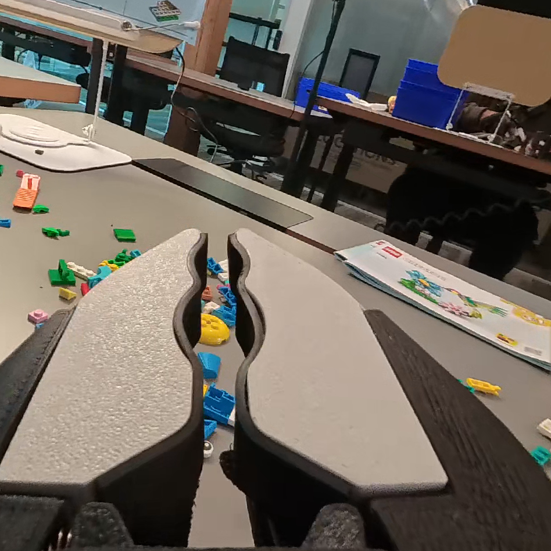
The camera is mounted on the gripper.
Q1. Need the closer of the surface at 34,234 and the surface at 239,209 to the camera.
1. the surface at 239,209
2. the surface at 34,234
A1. 2

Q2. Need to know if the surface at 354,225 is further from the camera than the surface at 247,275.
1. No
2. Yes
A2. 2

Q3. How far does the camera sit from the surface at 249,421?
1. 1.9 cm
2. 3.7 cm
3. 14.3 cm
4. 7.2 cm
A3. 4

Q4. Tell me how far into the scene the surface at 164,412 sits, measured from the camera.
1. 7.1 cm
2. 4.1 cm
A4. 1

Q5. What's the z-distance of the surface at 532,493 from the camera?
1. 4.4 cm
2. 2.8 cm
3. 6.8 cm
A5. 3

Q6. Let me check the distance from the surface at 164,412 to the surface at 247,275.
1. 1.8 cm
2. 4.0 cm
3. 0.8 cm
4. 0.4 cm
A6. 2

